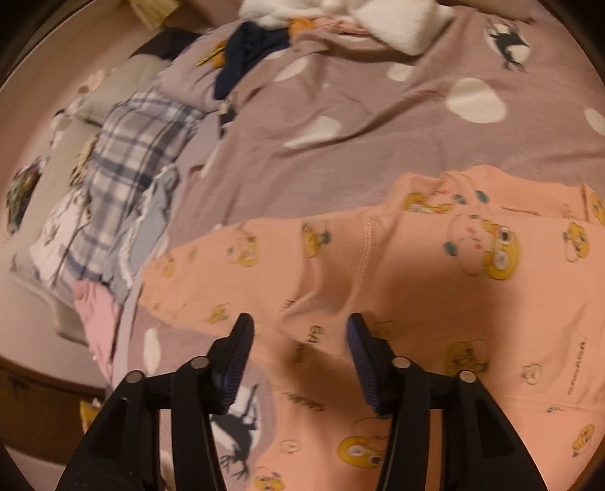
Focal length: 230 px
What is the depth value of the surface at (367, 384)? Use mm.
77 millimeters

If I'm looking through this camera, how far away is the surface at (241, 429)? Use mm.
156 millimeters

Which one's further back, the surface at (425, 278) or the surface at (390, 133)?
the surface at (390, 133)

